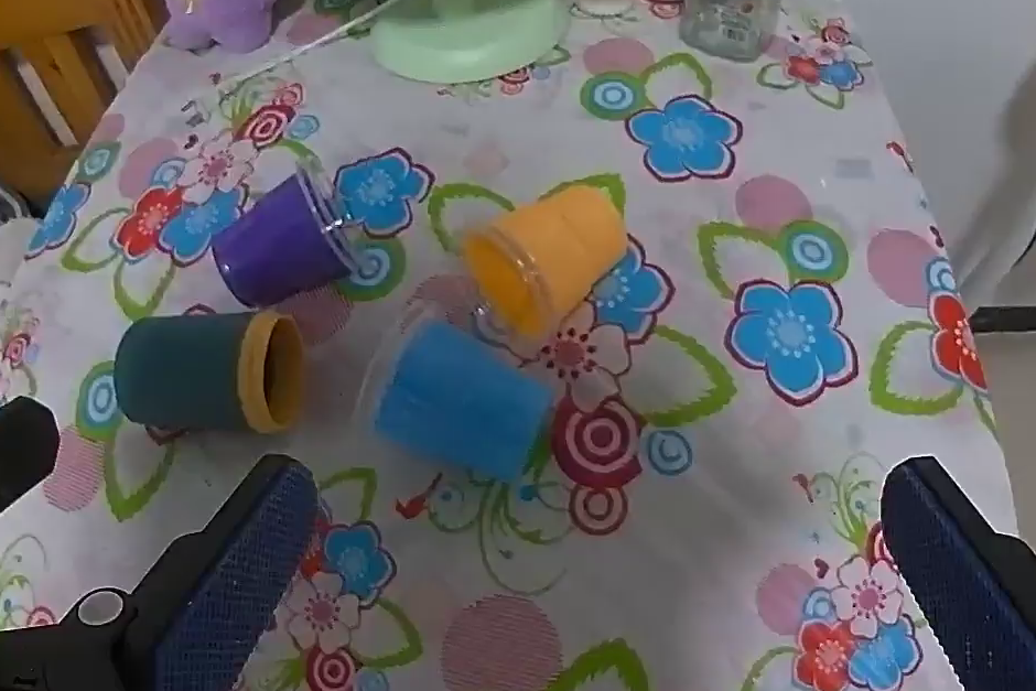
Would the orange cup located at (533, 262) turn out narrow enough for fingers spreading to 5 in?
yes
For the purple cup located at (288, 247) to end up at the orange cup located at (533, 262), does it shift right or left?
right
